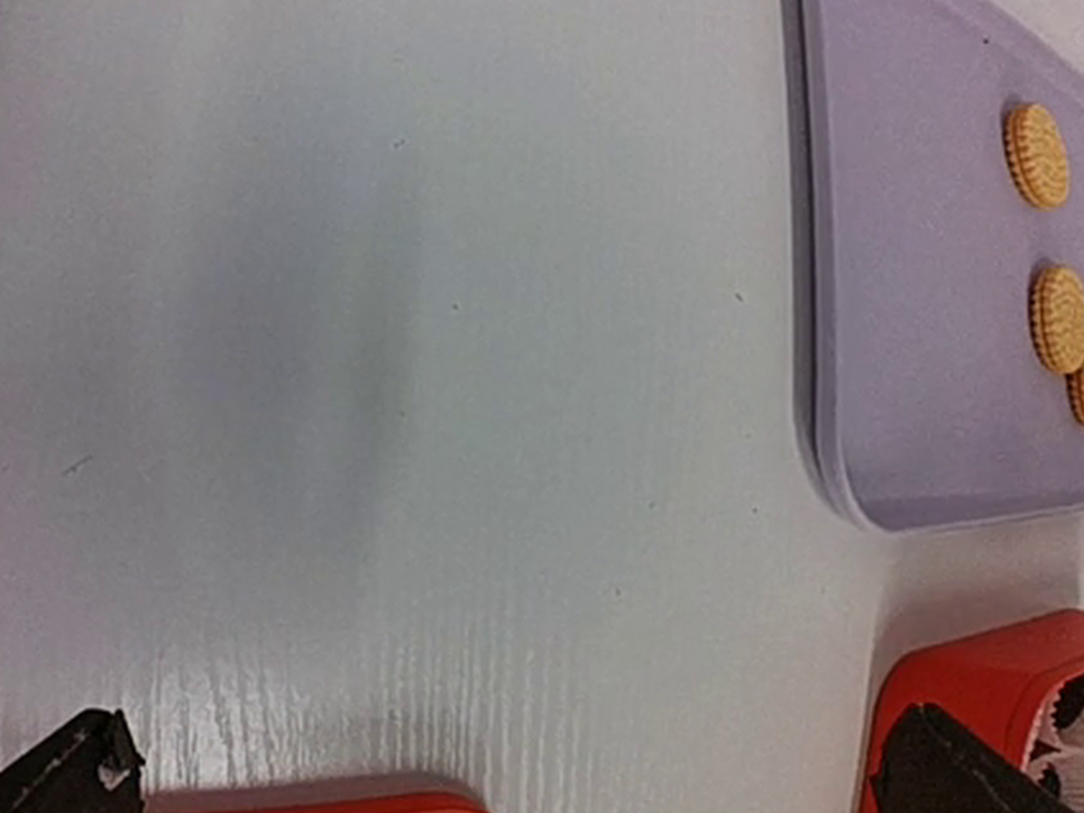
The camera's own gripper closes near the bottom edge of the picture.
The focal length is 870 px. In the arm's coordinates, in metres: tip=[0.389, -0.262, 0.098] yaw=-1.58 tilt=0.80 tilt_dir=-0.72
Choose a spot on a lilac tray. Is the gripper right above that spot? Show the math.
Lilac tray: pixel (939, 418)
Going straight down, the gripper lands at: (267, 629)
Error right in the image: about 0.235 m
Error up in the image: about 0.045 m
Image right, in the arm's axes = (cos(yaw), sin(yaw)) = (cos(-1.58), sin(-1.58)) = (-0.009, -1.000)
Image up, in the arm's axes = (-sin(yaw), cos(yaw)) = (1.000, -0.009)
Move = error right * image right + error up * image up = 0.235 * (-0.009, -1.000) + 0.045 * (1.000, -0.009) = (0.043, -0.235) m
Target = tip + move = (0.389, -0.262) + (0.043, -0.235) = (0.432, -0.497) m
Length of the move = sqrt(0.043^2 + (-0.235)^2) = 0.239 m
Lined up (within 0.02 m)? 0.239 >= 0.02, so no
